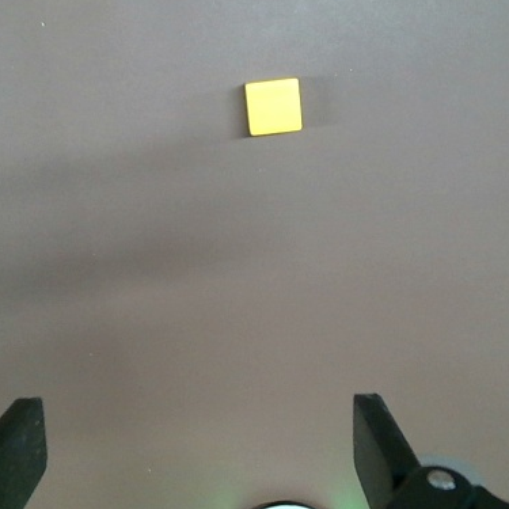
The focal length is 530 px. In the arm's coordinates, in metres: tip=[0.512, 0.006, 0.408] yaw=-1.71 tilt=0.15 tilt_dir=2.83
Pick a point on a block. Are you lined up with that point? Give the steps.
Block: pixel (274, 111)
Going straight down, the gripper lands at: (229, 169)
Offset right in the image: about 0.045 m
Offset up in the image: about 0.063 m
Image right, in the arm's axes = (cos(yaw), sin(yaw)) = (cos(-1.71), sin(-1.71)) = (-0.139, -0.990)
Image up, in the arm's axes = (-sin(yaw), cos(yaw)) = (0.990, -0.139)
Move = offset right * image right + offset up * image up = 0.045 * (-0.139, -0.990) + 0.063 * (0.990, -0.139) = (0.056, -0.053) m
Target = tip + move = (0.512, 0.006) + (0.056, -0.053) = (0.568, -0.047) m
Length of the move = sqrt(0.056^2 + (-0.053)^2) = 0.077 m
Lined up (within 0.02 m)? 0.077 >= 0.02, so no
